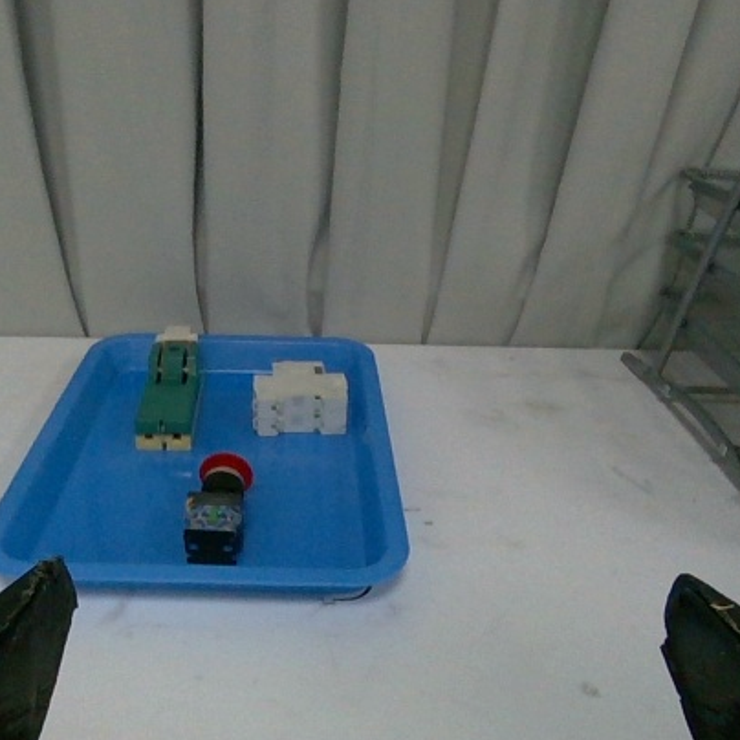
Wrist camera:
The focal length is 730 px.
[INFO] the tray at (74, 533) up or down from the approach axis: down
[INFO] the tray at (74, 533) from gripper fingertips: 0.44 m
